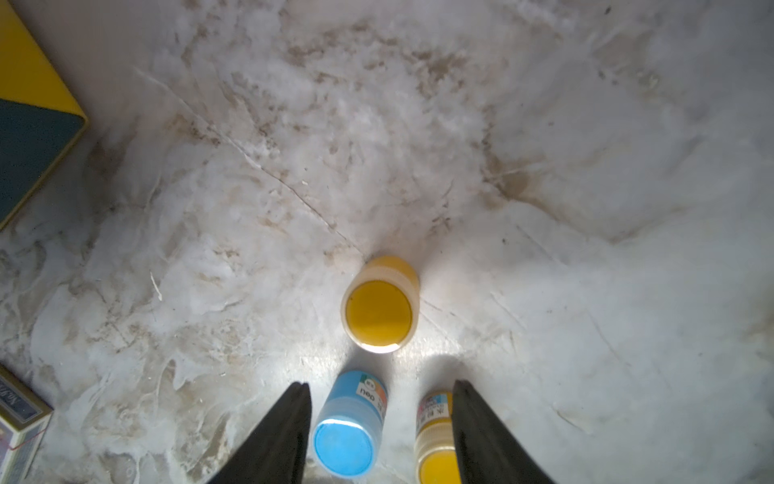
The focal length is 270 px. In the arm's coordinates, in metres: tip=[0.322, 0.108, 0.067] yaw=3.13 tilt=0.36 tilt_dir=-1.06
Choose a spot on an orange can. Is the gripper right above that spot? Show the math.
Orange can: pixel (379, 305)
Where the gripper would land: (392, 358)
Offset right in the image ≈ -0.005 m
Offset up in the image ≈ 0.022 m
Image right, in the arm's axes = (cos(yaw), sin(yaw)) = (cos(3.13), sin(3.13)) = (-1.000, 0.012)
Image up, in the arm's axes = (-sin(yaw), cos(yaw)) = (-0.012, -1.000)
Move = offset right · image right + offset up · image up = -0.005 · (-1.000, 0.012) + 0.022 · (-0.012, -1.000) = (0.005, -0.022) m
New position = tip + move = (0.322, 0.108) + (0.005, -0.022) = (0.327, 0.086) m
Distance to move = √(0.005² + (-0.022)²) = 0.023 m
Lined up (within 0.02 m)? 0.023 ≥ 0.02, so no
